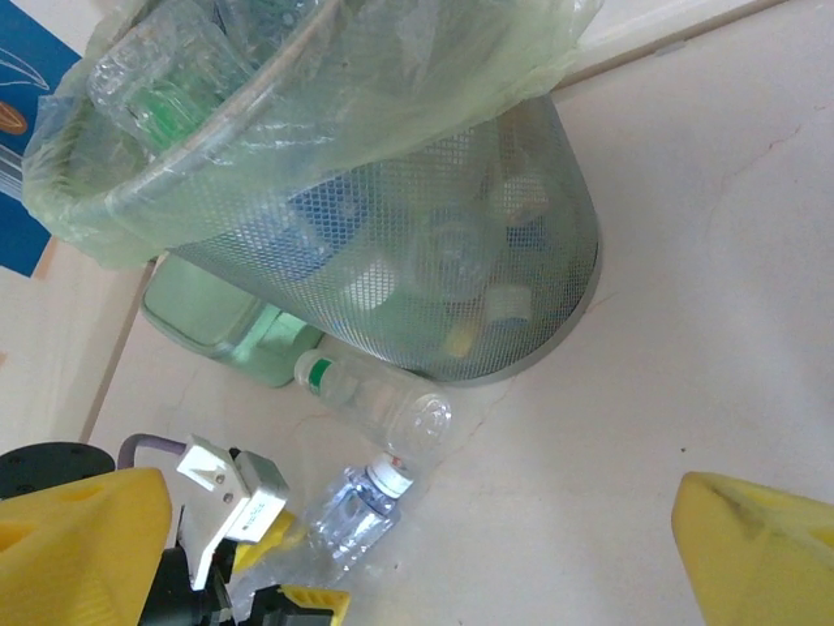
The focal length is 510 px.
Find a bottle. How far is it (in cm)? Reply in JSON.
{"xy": [400, 410], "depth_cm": 35.3}
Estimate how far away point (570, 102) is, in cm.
48.0
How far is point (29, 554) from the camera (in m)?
0.063
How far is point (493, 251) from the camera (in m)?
0.299
